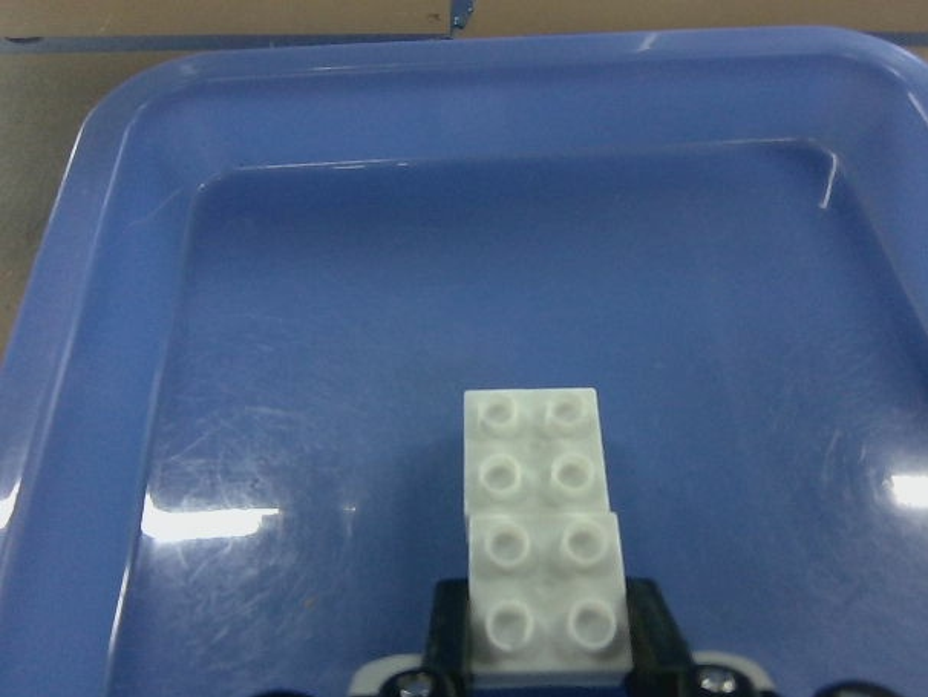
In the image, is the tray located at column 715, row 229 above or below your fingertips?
The tray located at column 715, row 229 appears above the fingertips in the image.
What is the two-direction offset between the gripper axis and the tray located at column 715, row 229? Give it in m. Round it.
To line the gripper up with the tray located at column 715, row 229 in its own frame, it should move 0.06 m to the right and 0.09 m up.
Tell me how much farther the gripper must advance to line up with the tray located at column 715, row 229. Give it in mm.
Only counting the approach direction, the tray located at column 715, row 229 is forward of the fingertip plane by 80 mm.
